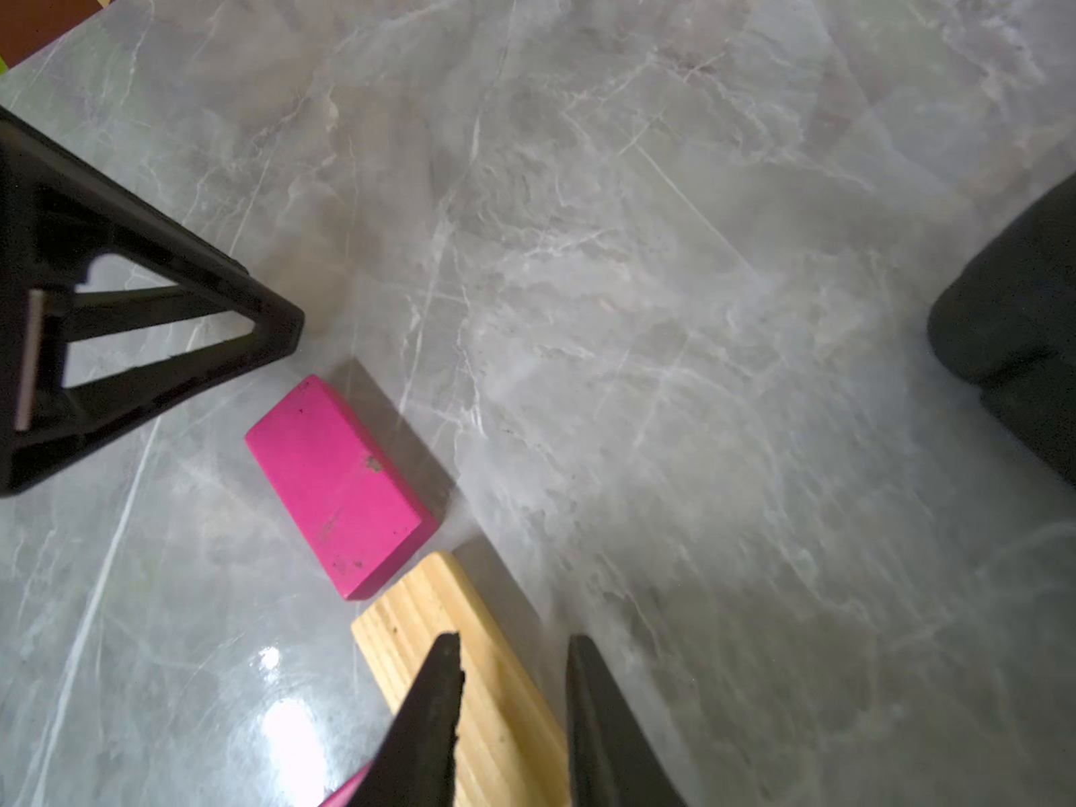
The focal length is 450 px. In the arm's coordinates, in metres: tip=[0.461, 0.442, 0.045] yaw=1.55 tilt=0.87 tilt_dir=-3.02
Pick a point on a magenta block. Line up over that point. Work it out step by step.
Magenta block: pixel (339, 485)
Where the gripper would land: (531, 649)
Gap right in the image ≈ -0.053 m
Gap up in the image ≈ 0.039 m
Image right, in the arm's axes = (cos(yaw), sin(yaw)) = (cos(1.55), sin(1.55)) = (0.021, 1.000)
Image up, in the arm's axes = (-sin(yaw), cos(yaw)) = (-1.000, 0.021)
Move = gap right · image right + gap up · image up = -0.053 · (0.021, 1.000) + 0.039 · (-1.000, 0.021) = (-0.040, -0.052) m
Goal = tip + move = (0.461, 0.442) + (-0.040, -0.052) = (0.421, 0.390) m
Length of the move = √((-0.040)² + (-0.052)²) = 0.066 m
Already lined up (within 0.02 m)? 0.066 ≥ 0.02, so no
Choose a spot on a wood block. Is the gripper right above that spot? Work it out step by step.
Wood block: pixel (424, 613)
Where the gripper would land: (531, 649)
Gap right in the image ≈ -0.025 m
Gap up in the image ≈ 0.008 m
Image right, in the arm's axes = (cos(yaw), sin(yaw)) = (cos(1.55), sin(1.55)) = (0.021, 1.000)
Image up, in the arm's axes = (-sin(yaw), cos(yaw)) = (-1.000, 0.021)
Move = gap right · image right + gap up · image up = -0.025 · (0.021, 1.000) + 0.008 · (-1.000, 0.021) = (-0.009, -0.025) m
Goal = tip + move = (0.461, 0.442) + (-0.009, -0.025) = (0.452, 0.417) m
Length of the move = √((-0.009)² + (-0.025)²) = 0.027 m
Lined up (within 0.02 m)? 0.027 ≥ 0.02, so no
